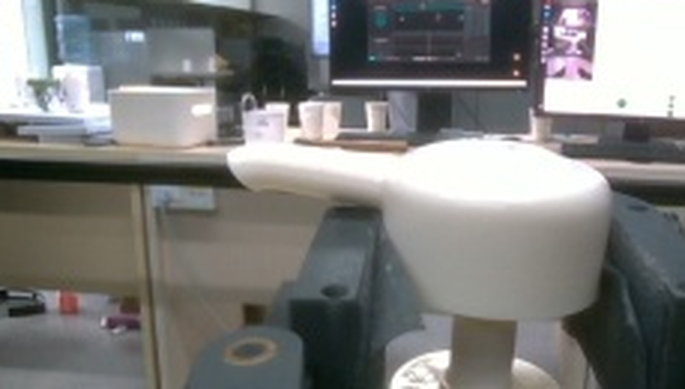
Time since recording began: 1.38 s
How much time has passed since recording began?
1.38 seconds
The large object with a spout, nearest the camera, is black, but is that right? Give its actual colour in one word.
White
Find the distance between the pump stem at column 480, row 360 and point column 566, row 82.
187 cm
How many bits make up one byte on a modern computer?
Eight bits
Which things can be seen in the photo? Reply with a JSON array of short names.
["pump head with a spout", "gripper jaws", "monitors", "cups", "storage box", "desk"]
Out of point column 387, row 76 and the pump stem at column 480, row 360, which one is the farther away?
Point column 387, row 76
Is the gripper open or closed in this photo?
The gripper is open, with its jaws apart.
